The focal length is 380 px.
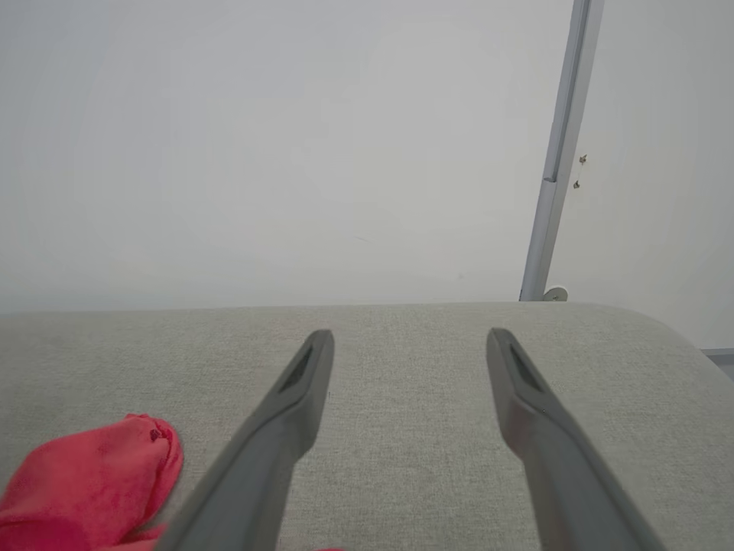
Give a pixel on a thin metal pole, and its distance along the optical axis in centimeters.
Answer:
[563,153], 54.7 centimeters

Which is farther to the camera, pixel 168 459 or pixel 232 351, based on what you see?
pixel 232 351

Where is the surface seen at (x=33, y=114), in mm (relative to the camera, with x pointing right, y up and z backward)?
(-402, 194, -480)

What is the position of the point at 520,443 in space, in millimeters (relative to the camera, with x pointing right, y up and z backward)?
(32, -35, -77)

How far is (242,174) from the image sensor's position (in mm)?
512

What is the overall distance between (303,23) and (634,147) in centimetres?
50.2

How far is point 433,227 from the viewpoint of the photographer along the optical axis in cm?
54.4

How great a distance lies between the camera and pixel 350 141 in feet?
1.609

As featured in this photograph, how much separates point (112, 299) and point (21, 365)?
258 millimetres

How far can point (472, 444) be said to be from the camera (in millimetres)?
250

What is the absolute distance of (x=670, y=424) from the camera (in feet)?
0.844

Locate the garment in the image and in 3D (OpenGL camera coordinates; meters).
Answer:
[96,474], at (-0.138, -0.102, -0.203)

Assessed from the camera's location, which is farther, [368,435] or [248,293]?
[248,293]

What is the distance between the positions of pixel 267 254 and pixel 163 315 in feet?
0.557

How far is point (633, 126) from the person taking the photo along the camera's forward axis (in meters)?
0.530

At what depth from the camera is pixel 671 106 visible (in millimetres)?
515

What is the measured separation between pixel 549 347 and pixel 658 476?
13.6 cm

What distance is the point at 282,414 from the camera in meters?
0.083

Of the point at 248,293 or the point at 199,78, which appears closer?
the point at 199,78

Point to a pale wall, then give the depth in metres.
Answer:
(218,153), 0.500 metres
